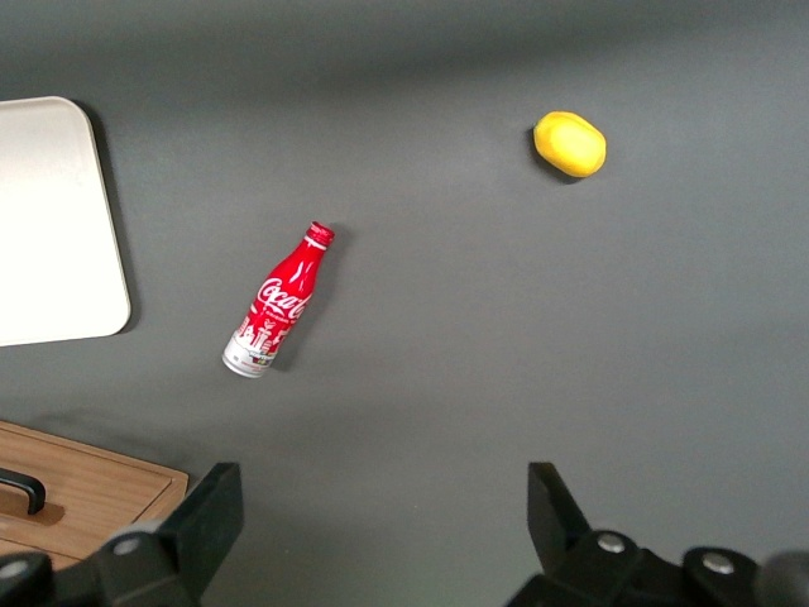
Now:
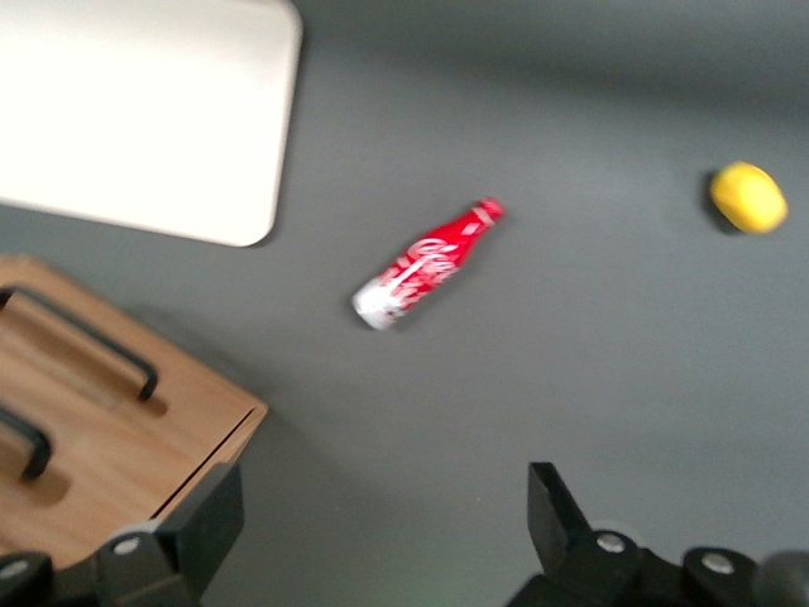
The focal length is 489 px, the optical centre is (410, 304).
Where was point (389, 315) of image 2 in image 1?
[257, 362]
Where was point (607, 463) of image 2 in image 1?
[528, 439]
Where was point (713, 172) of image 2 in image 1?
[532, 128]
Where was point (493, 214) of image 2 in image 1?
[322, 238]
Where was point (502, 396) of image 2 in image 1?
[402, 404]
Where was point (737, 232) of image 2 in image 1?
[572, 179]
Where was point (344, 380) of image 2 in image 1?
[249, 430]
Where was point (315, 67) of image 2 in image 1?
[119, 149]
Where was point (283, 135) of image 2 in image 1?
[113, 221]
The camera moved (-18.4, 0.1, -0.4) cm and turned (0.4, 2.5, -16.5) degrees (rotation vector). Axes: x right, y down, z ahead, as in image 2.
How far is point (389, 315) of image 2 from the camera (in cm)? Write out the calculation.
Same point in image 1: (257, 362)
Lens distortion: small
Without the rotation = (257, 362) rotated by (-0.4, -2.5, 16.5) degrees = (223, 317)
Parallax in x = 223 - 389 = -166 px
Pixels from centre = 223 - 410 = -187 px
Depth = (focal length * move right - pixels from centre * move ahead) / parallax = (489 * (-18.4) - (-187) * (-0.4)) / (-166) = (-8997.6 - 74.8) / (-166) = -9072.4 / (-166) = 54.7 cm
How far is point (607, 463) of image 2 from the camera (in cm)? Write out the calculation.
Same point in image 1: (528, 439)
Lens distortion: small
Without the rotation = (528, 439) rotated by (-0.4, -2.5, 16.5) degrees = (463, 466)
Parallax in x = 463 - 607 = -144 px
Pixels from centre = 463 - 410 = 53 px
Depth = (focal length * move right - pixels from centre * move ahead) / parallax = (489 * (-18.4) - 53 * (-0.4)) / (-144) = (-8997.6 - (-21.2)) / (-144) = -8976.4 / (-144) = 62.3 cm
